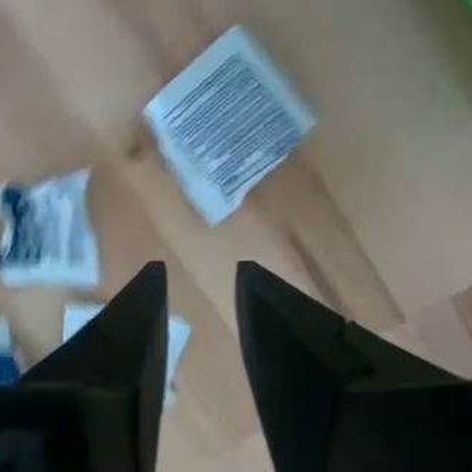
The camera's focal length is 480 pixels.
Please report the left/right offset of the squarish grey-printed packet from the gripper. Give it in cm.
right by 1.2
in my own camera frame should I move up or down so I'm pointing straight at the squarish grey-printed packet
up
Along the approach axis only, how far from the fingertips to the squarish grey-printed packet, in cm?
6.9
